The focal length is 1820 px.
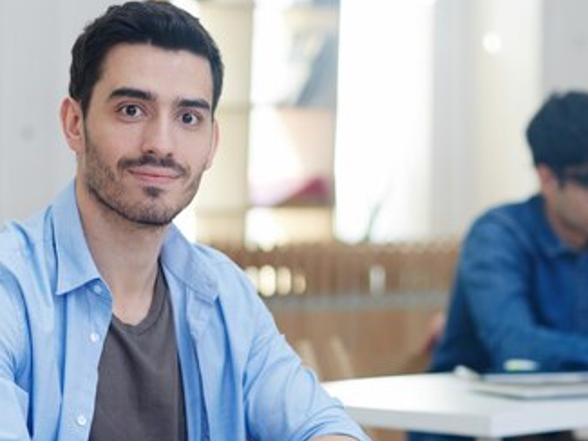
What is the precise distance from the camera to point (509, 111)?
7275 mm

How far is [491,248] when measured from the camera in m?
4.00

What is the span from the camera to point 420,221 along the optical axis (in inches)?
296

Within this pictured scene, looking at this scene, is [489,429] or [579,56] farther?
[579,56]

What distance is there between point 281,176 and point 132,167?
4.85m

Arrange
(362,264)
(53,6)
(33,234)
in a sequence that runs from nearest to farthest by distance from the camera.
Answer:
1. (33,234)
2. (53,6)
3. (362,264)

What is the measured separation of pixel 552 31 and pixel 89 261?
4.86 m

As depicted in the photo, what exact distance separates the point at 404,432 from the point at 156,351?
163 cm

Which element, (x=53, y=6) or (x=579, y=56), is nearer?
(x=53, y=6)

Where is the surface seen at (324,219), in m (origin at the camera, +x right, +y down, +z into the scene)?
(0.12, 0.00, 7.36)

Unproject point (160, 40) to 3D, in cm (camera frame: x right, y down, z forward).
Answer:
(-18, -24, 247)

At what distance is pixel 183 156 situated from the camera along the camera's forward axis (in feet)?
7.97

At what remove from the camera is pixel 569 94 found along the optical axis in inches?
159

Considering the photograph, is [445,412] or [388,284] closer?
[445,412]

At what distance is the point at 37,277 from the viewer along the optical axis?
2389 millimetres

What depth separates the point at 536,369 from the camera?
12.4ft

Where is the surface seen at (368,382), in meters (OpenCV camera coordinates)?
(0.16, 0.34, 3.83)

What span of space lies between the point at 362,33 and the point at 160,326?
5.04 meters

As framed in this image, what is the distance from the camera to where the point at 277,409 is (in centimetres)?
256

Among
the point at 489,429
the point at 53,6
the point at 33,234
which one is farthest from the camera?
the point at 53,6

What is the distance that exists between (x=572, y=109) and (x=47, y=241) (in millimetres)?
1829

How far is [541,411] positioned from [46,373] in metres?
1.17

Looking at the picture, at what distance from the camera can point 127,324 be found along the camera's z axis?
98.0 inches
